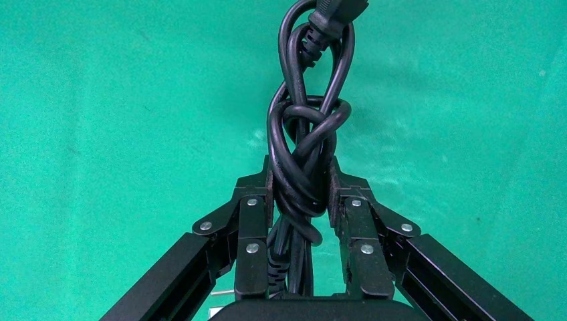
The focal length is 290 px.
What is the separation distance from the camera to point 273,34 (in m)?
0.218

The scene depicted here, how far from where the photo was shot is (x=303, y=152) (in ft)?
0.465

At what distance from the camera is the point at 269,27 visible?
0.217 m

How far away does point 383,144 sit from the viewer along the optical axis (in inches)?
8.56

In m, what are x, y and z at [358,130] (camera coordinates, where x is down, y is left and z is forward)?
(-0.025, -0.055, 0.216)

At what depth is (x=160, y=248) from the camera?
0.259 meters

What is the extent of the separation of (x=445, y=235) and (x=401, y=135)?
89 mm

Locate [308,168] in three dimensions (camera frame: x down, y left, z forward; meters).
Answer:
(0.002, -0.012, 0.147)

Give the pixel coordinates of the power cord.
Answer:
(303, 134)

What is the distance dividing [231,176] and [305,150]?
0.117m

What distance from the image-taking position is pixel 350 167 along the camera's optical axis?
0.728 feet

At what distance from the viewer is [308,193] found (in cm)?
14.2

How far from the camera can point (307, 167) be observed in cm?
14.7

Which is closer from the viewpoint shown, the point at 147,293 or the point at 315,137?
the point at 147,293

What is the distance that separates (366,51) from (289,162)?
116 mm
